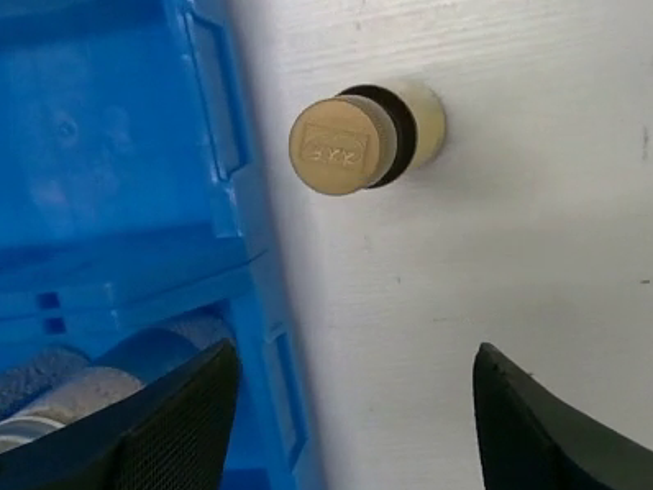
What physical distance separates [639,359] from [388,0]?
0.733 ft

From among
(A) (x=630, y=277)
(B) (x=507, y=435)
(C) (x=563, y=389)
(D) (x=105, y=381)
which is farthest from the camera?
(C) (x=563, y=389)

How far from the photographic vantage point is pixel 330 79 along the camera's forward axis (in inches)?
13.02

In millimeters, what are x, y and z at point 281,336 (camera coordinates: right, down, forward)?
(-23, 48, 335)

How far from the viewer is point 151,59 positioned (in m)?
0.349

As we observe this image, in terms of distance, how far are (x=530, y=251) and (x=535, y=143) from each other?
2.16 inches

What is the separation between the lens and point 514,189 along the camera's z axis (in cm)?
32.0

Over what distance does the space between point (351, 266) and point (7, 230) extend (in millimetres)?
206

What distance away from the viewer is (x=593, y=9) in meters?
0.294

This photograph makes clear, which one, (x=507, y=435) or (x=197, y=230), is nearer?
(x=507, y=435)

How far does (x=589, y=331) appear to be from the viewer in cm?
32.6

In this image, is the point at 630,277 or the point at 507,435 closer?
the point at 507,435

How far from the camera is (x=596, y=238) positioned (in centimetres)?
31.5

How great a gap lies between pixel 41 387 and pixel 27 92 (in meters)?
0.162

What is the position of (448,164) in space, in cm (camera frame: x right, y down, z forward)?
(6.2, -4.1, 32.5)

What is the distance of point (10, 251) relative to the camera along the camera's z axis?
39.5cm

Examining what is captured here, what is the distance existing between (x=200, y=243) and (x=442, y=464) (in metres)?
0.188

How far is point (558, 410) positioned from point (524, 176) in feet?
0.784

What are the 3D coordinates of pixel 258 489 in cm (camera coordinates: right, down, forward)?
(-3.9, 14.1, 36.7)

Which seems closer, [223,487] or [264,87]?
[264,87]

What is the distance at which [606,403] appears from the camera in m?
0.332

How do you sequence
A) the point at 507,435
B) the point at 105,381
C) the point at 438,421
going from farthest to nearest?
the point at 438,421, the point at 105,381, the point at 507,435

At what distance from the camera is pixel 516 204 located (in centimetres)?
32.1
